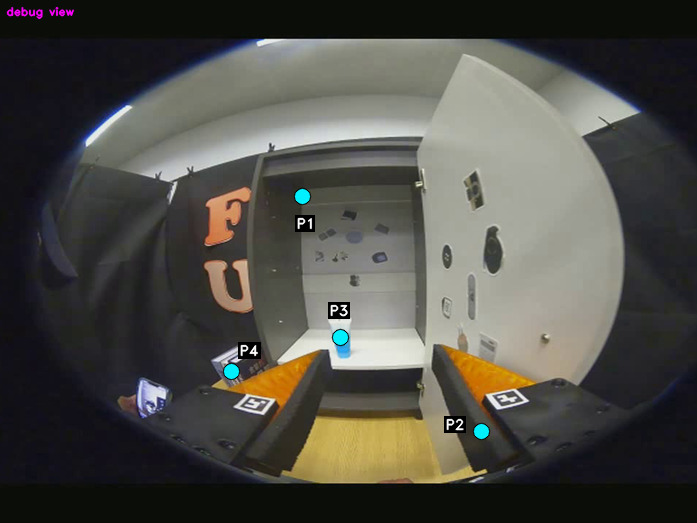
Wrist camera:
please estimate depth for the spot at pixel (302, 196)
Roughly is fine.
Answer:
I'd say 80 centimetres.
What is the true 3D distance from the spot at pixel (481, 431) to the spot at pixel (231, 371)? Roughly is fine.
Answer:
It's about 75 centimetres.
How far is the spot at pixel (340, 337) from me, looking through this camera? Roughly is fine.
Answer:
The spot at pixel (340, 337) sits about 56 centimetres away.
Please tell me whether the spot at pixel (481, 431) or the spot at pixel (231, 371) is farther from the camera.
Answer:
The spot at pixel (231, 371) is the more distant one.
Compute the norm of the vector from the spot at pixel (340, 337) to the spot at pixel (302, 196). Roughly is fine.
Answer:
About 55 centimetres apart.
